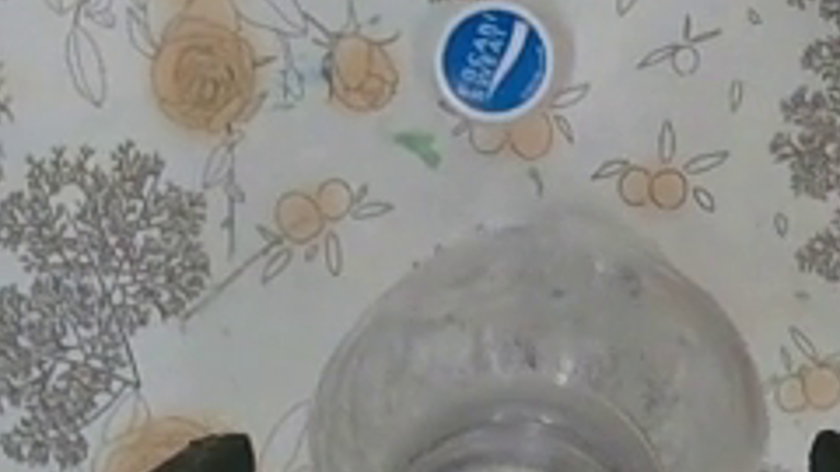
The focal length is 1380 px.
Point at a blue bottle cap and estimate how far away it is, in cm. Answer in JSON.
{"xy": [495, 50], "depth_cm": 32.2}
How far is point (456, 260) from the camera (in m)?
0.339
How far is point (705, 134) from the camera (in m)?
0.334
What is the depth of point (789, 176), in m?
0.333
